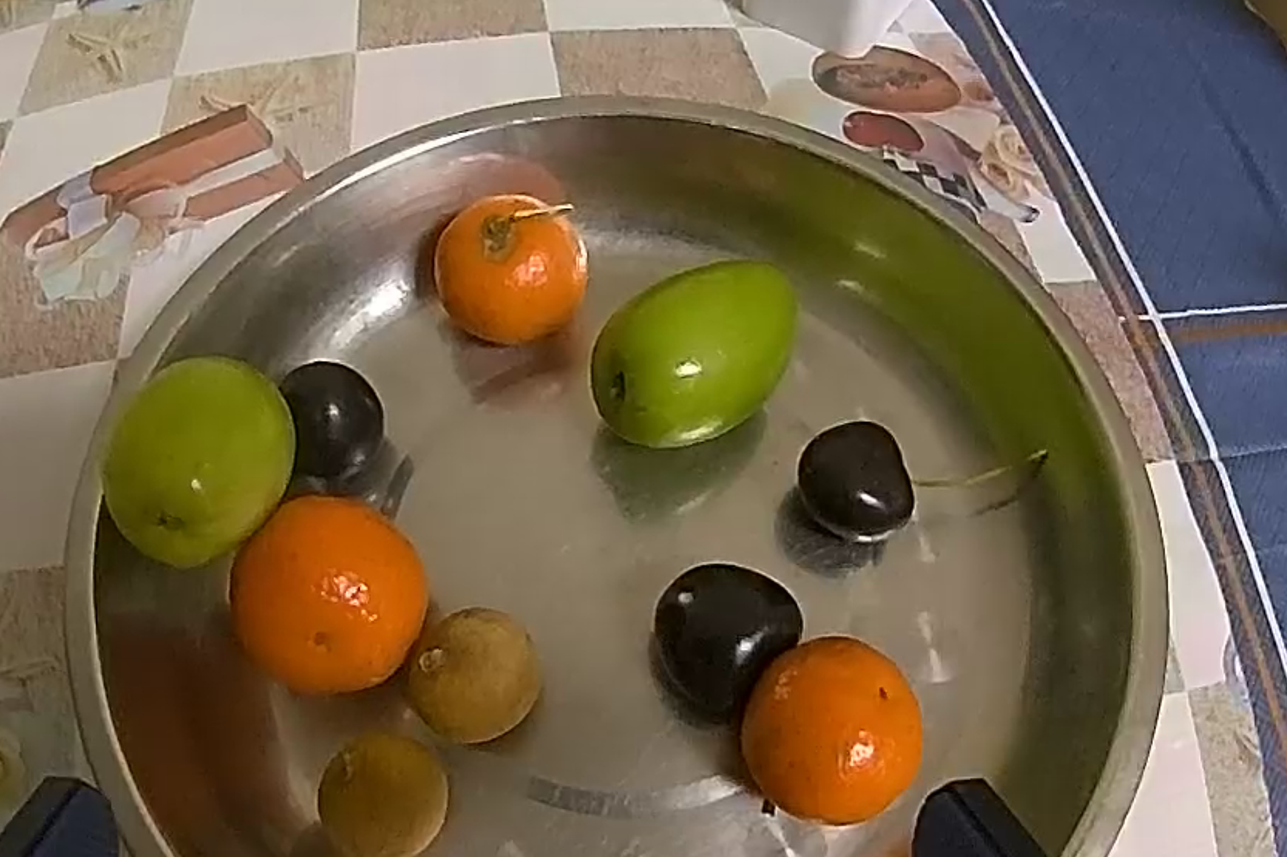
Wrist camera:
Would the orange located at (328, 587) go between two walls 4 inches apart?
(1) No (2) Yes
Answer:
2
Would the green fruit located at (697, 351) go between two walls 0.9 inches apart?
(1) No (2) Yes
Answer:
1
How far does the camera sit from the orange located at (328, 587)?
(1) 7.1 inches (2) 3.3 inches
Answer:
1
